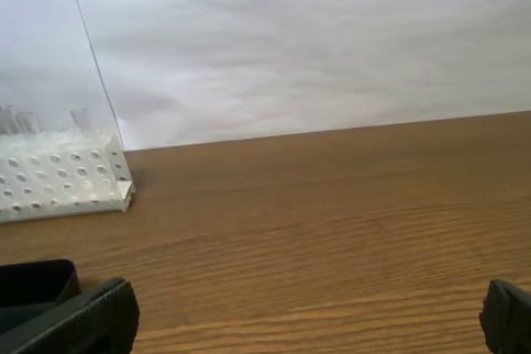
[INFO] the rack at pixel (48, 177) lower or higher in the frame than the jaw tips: Higher.
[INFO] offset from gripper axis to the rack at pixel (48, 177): 309 millimeters to the left; 111 millimeters down.
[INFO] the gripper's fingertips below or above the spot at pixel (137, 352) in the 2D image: Above.
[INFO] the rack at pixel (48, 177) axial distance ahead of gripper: 295 millimeters.
